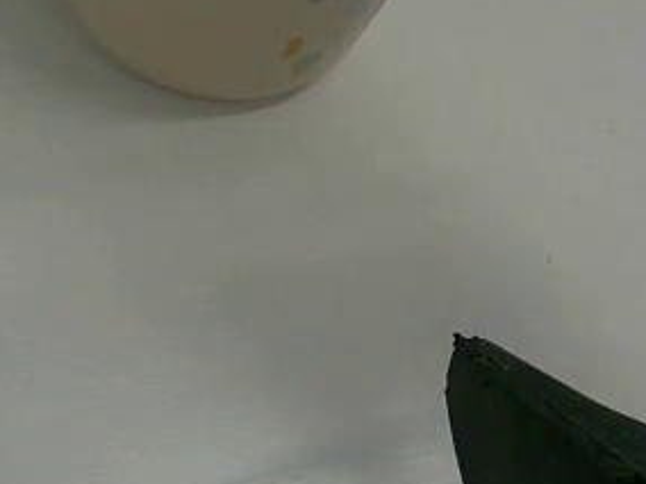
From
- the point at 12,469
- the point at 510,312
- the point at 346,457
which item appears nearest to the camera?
the point at 12,469

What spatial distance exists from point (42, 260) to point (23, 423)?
89mm

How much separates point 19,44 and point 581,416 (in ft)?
1.581

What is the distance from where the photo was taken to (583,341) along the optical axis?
0.561 metres

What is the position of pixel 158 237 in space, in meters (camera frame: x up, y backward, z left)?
(0.003, -0.492, 0.093)

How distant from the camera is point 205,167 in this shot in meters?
0.523

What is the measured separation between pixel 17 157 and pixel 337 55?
8.04 inches

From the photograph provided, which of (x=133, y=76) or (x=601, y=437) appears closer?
(x=601, y=437)

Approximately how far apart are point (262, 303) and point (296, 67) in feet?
0.464

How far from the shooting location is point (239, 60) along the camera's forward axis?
0.503 m

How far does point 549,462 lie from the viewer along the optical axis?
0.107 metres

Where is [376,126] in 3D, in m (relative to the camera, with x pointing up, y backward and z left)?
(0.075, -0.583, -0.033)

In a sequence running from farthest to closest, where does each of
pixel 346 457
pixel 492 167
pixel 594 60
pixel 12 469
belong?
pixel 594 60, pixel 492 167, pixel 346 457, pixel 12 469

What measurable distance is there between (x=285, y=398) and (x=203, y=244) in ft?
0.321

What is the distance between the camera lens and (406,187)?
1.866ft

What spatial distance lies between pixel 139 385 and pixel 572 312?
0.275m

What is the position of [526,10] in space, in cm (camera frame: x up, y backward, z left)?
(17.3, -68.5, -15.0)

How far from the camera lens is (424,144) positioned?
590 millimetres

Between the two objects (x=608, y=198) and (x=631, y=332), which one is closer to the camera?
(x=631, y=332)

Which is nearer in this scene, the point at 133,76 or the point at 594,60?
the point at 133,76

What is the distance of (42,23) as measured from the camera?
530 mm

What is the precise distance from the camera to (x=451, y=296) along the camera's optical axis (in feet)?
1.782

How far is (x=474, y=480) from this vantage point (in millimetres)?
138
